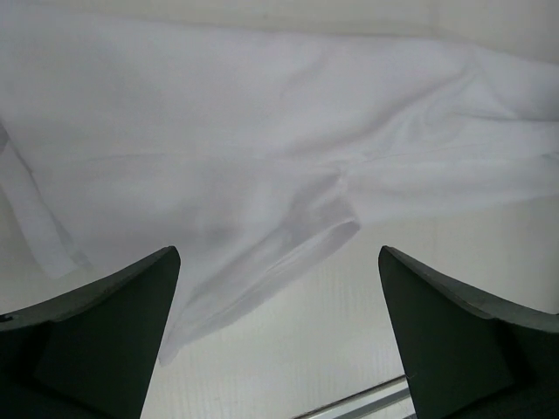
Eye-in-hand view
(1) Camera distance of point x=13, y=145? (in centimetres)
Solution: about 17.6 cm
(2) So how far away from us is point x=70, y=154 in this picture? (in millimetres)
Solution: about 186 mm
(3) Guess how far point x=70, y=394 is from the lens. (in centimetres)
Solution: about 7.6 cm
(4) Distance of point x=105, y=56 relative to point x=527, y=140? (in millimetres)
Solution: about 379 mm
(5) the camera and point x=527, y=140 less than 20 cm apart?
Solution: nope
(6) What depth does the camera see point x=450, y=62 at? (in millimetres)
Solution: about 284 mm
